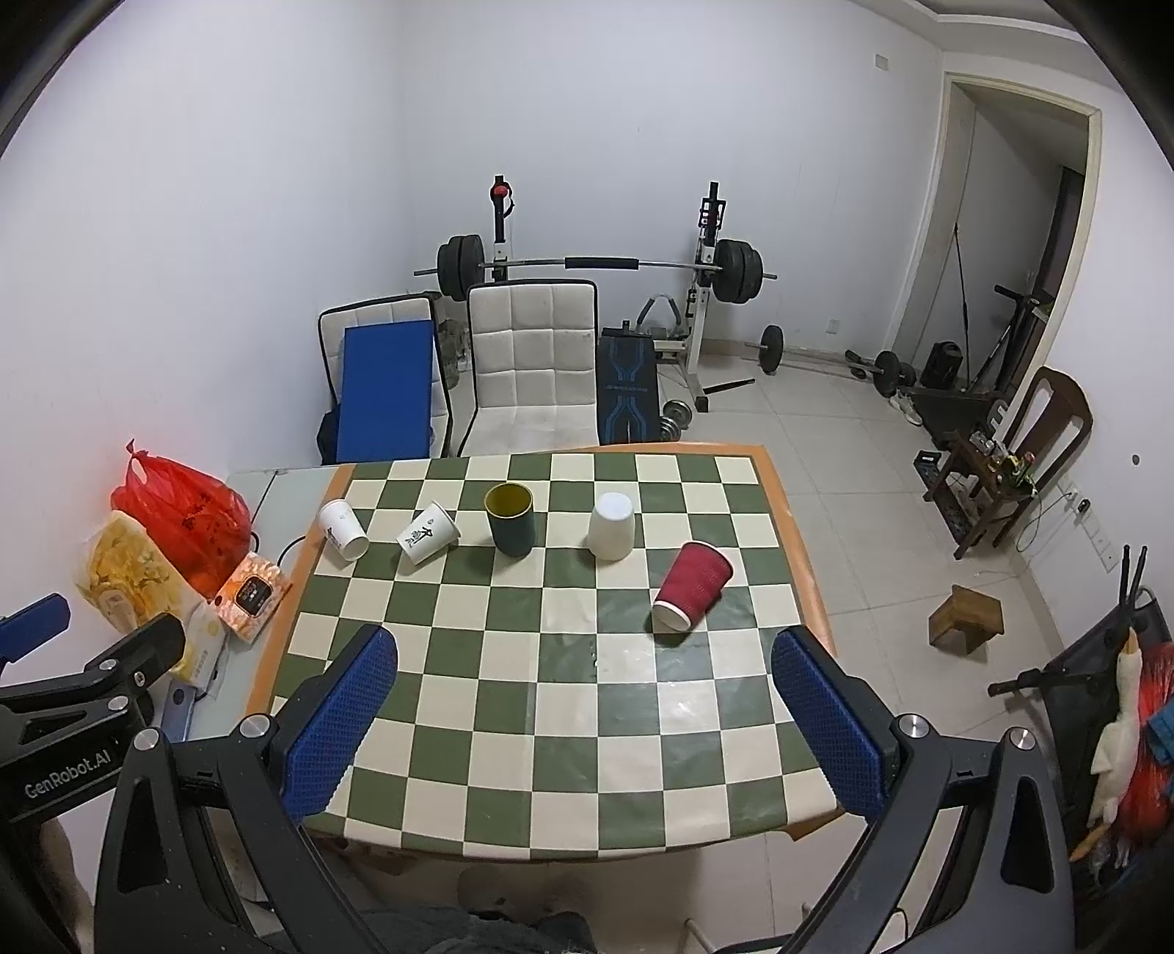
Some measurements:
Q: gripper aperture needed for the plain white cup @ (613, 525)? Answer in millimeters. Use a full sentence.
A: For the plain white cup @ (613, 525), the width is 71 millimeters.
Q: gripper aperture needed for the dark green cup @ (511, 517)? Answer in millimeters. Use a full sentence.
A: For the dark green cup @ (511, 517), the width is 70 millimeters.
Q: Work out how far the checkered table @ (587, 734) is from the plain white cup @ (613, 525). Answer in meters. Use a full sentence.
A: The straight-line distance between the checkered table @ (587, 734) and the plain white cup @ (613, 525) is 0.304 meters.
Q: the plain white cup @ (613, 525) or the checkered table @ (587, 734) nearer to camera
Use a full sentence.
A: Of the plain white cup @ (613, 525) and the checkered table @ (587, 734), the one in front from the camera's view is the checkered table.
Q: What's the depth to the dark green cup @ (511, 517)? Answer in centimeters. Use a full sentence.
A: The distance between the lens and the dark green cup @ (511, 517) is 64.9 centimeters.
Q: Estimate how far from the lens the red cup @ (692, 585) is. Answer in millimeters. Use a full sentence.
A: The distance between the lens and the red cup @ (692, 585) is 614 millimeters.
